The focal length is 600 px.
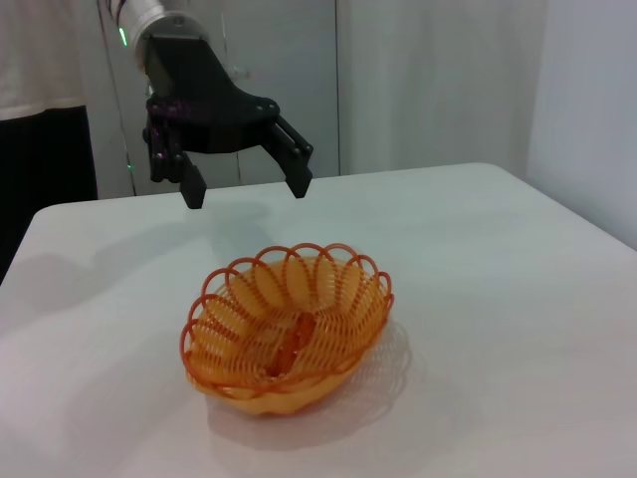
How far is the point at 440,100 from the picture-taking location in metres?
1.146

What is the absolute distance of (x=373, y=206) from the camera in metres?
0.736

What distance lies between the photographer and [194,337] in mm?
437

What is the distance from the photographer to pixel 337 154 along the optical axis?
2066 mm

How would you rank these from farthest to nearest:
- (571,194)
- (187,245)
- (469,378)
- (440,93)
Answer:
(440,93) > (571,194) > (187,245) > (469,378)

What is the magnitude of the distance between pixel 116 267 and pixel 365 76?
3.808 feet

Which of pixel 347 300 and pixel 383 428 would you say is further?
pixel 347 300

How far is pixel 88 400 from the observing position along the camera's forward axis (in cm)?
42.1

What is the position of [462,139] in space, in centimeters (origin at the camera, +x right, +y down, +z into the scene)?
(24.3, -17.9, 107.2)

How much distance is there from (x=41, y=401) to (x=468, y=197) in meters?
0.536

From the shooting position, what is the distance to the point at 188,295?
54.9cm

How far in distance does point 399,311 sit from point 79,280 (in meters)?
0.302

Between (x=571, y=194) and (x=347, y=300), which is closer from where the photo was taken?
(x=347, y=300)

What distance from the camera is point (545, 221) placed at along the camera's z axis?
27.39 inches

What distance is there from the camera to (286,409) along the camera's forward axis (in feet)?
1.247

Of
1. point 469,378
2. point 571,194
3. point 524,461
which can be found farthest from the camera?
point 571,194

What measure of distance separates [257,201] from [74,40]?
0.484 meters

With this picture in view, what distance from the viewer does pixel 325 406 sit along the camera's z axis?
41.5 centimetres

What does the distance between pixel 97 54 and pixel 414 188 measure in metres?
1.257

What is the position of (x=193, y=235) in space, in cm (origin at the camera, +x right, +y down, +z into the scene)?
(-14.5, -0.6, 66.2)

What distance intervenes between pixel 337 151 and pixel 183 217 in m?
1.394

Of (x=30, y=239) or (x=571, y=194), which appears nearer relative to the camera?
(x=30, y=239)

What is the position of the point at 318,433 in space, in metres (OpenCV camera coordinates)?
(-0.004, 0.125, 0.393)
